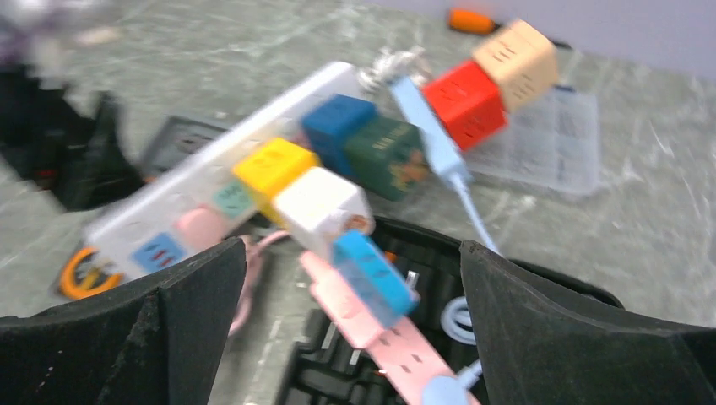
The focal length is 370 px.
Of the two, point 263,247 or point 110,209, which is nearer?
point 110,209

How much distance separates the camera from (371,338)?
26.1cm

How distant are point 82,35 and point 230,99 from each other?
24.1 cm

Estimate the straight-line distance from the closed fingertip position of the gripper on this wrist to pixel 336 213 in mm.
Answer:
145

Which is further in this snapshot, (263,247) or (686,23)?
(686,23)

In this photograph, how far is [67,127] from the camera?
27.7 cm

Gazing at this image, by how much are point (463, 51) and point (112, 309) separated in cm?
55.9

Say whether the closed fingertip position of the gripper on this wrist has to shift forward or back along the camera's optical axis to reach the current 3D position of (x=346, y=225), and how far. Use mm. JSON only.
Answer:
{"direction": "forward", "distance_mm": 156}

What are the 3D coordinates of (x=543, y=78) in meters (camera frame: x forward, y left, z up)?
(0.350, -0.172, 0.117)

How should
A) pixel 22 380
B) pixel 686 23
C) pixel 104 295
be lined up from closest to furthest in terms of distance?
pixel 22 380 → pixel 104 295 → pixel 686 23

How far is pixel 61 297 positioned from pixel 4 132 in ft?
0.680

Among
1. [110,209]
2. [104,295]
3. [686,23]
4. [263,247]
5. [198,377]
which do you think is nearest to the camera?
[104,295]

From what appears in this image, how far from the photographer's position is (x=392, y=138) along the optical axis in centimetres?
32.6

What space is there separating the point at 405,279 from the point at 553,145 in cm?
25.5

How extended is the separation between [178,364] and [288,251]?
1.042 ft

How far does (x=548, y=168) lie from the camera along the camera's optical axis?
0.443 meters

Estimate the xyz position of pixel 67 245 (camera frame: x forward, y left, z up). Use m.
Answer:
(0.415, 0.341, -0.051)

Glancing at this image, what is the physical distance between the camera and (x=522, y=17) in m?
0.527

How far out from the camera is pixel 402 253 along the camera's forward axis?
15.85 inches

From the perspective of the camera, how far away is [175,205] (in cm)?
32.4

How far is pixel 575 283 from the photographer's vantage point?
36.4 centimetres

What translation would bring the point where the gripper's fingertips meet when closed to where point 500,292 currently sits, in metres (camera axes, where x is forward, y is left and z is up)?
(-0.047, -0.044, -0.007)

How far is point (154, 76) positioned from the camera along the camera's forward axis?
52.0 centimetres

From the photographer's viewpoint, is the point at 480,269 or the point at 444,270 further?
the point at 444,270

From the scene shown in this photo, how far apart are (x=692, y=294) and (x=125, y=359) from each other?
1.704 feet

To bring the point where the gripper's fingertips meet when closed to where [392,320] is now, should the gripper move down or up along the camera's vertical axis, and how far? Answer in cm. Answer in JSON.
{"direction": "down", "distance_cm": 5.8}

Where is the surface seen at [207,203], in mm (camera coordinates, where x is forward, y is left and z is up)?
(342, 147, -3)
